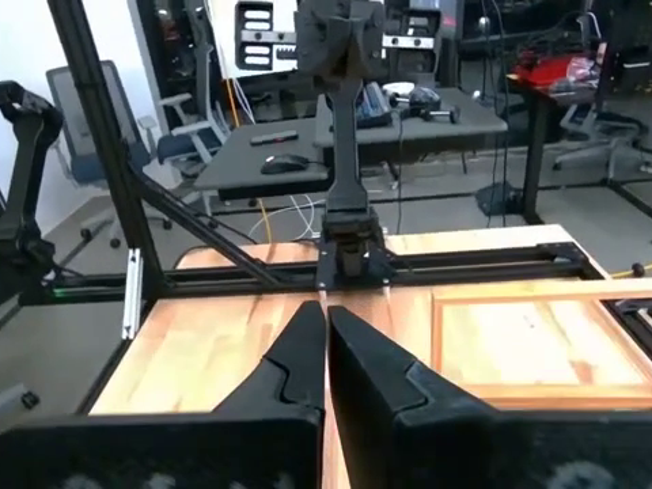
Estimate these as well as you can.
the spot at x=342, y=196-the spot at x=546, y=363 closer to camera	the spot at x=546, y=363
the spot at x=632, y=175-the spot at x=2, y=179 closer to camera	the spot at x=2, y=179
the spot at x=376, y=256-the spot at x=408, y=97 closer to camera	the spot at x=376, y=256
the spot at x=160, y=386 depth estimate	23.7 inches
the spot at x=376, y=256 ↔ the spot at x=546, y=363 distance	12.0 inches
